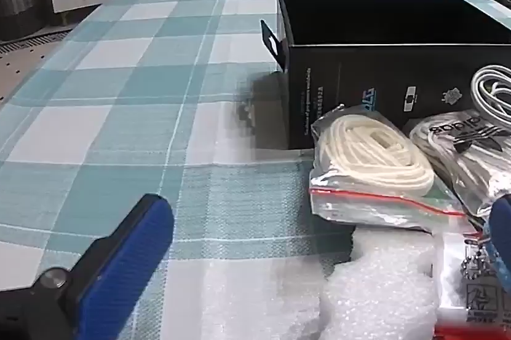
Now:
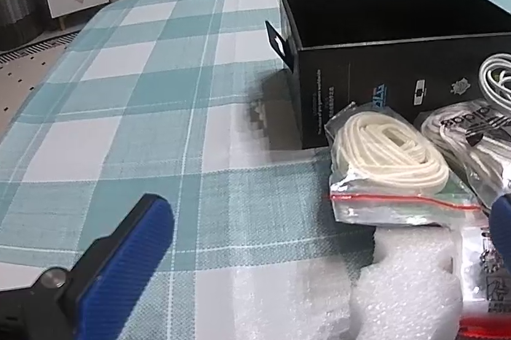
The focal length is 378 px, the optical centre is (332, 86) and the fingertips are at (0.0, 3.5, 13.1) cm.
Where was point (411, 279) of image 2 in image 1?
[386, 279]
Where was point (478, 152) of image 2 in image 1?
[466, 159]
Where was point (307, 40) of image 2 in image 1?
[299, 38]
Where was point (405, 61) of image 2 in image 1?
[396, 66]
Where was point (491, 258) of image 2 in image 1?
[472, 265]
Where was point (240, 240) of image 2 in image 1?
[217, 233]
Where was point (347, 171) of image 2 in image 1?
[329, 167]
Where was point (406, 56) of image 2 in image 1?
[398, 61]
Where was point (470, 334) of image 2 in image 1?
out of view
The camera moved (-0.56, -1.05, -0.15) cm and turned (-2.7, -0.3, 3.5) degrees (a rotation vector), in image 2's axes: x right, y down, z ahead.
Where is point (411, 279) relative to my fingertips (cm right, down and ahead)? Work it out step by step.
In image 1: (386, 279)
Lens distortion: too large to triangulate
Depth by eye ≈ 12.4 cm
Right of the camera ≈ 2.9 cm
Down from the camera ≈ 7.1 cm
Offset = (right, down, depth) - fingertips = (2.9, 7.1, 12.4) - (0.0, 3.5, 13.1) = (2.9, 3.6, -0.7) cm
Between the fingers? no
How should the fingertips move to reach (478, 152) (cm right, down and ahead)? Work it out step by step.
In image 1: (466, 159)
Lens distortion: large, but it has little effect on this depth
With the camera's turn undone = (466, 159) rotated by (2.7, 0.3, -3.5) degrees = (471, 133)
Disparity in y = 133 - 152 = -19 px
Pixels from centre = 133 - 86 = 47 px
Depth = (focal length * move down - pixels from centre * move ahead) / disparity = (378 * (-1.05) - 47 * (-0.15)) / (-19) = (-396.9 - (-7.05)) / (-19) = -389.85 / (-19) = 20.5 cm
Right of the camera ≈ 8.4 cm
Down from the camera ≈ 3.8 cm
Offset = (right, down, depth) - fingertips = (8.4, 3.8, 20.5) - (0.0, 3.5, 13.1) = (8.4, 0.3, 7.4) cm
Between the fingers? no
